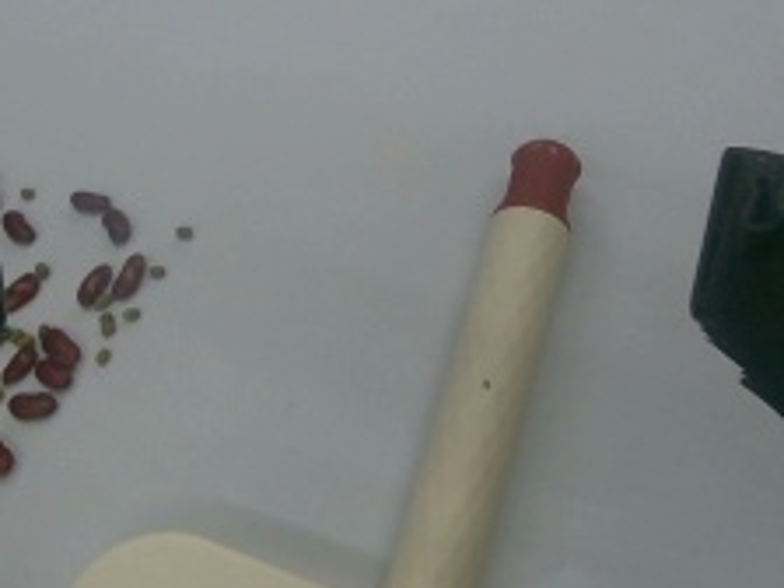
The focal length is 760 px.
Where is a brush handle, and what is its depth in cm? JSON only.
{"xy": [435, 572], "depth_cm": 17.7}
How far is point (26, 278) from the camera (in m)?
0.262
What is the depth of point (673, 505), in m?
0.187
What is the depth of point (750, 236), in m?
0.079
